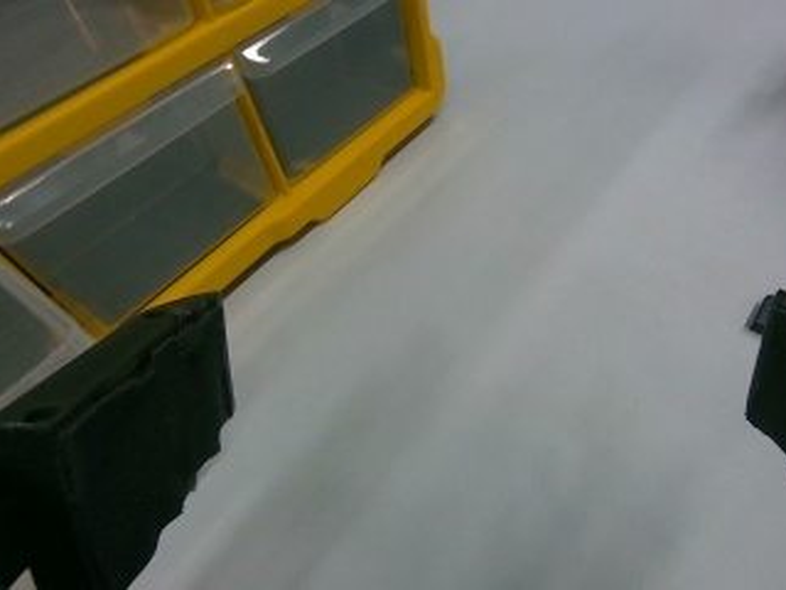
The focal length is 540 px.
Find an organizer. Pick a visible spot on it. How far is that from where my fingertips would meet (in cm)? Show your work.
Where the fingertips would meet: pixel (485, 330), depth ≈ 11.4 cm
Organizer: pixel (124, 212), depth ≈ 22.8 cm
Forward = object depth − fingertip depth = 22.8 − 11.4 = 11.4 cm
Right of the fingertips ≈ -14.5 cm
Down from the fingertips ≈ -4.3 cm
Distance = √(forward² + right² + down²) = √(11.4² + (-14.5)² + (-4.3)²) = 18.9 cm
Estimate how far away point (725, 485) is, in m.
0.197
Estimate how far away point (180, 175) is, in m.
0.242
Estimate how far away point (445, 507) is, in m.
0.204
